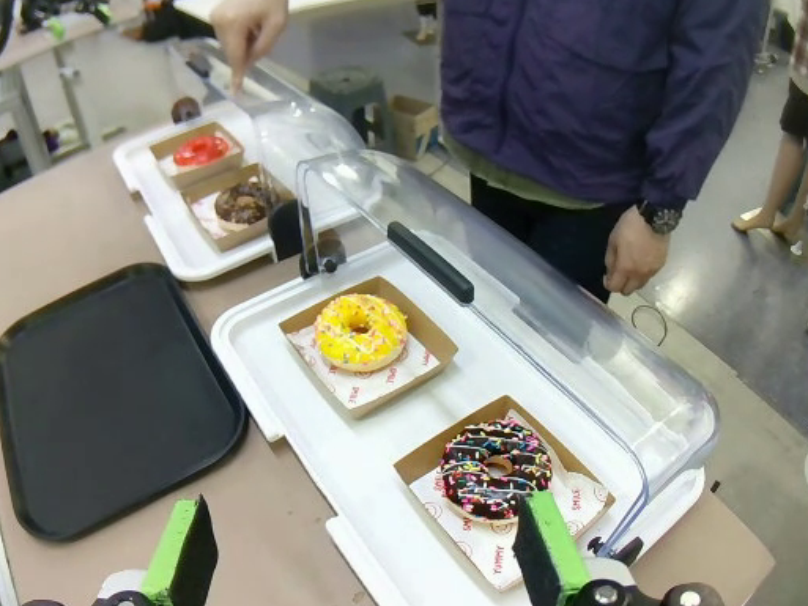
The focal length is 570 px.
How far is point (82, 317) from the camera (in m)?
0.676
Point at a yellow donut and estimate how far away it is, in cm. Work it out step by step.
Position in the image: (359, 331)
Endpoints: (315, 332), (407, 332)
Size in pixels = 407 − 315 = 92 px
Real size ≈ 9.3 cm
Distance = focal length × real size ÷ size in pixels = 570 × 9.3 ÷ 92 = 57.6 cm
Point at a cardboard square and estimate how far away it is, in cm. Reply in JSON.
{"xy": [422, 328], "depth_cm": 59.7}
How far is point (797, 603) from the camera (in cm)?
99.6
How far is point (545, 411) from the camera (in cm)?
52.2
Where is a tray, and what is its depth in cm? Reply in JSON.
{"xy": [118, 402], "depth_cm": 58.4}
